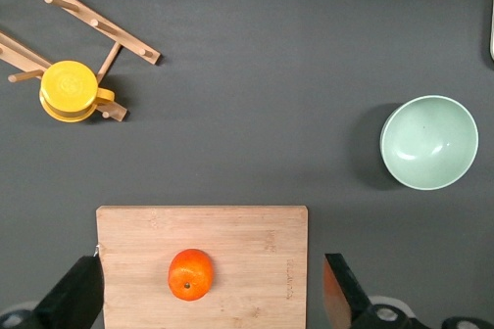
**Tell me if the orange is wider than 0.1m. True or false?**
false

